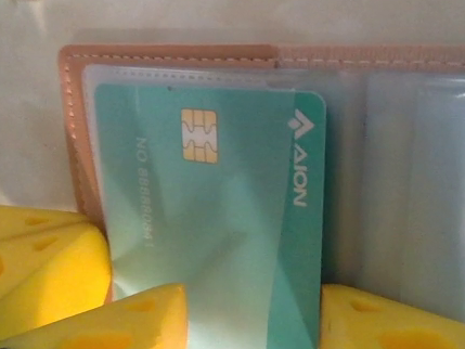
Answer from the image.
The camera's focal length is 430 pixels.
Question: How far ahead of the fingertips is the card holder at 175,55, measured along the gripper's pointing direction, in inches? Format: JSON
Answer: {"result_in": 1.1}

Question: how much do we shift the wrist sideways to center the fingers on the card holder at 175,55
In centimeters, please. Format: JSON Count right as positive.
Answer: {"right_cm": -1.8}

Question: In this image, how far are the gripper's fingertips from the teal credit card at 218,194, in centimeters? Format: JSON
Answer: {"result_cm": 2.6}

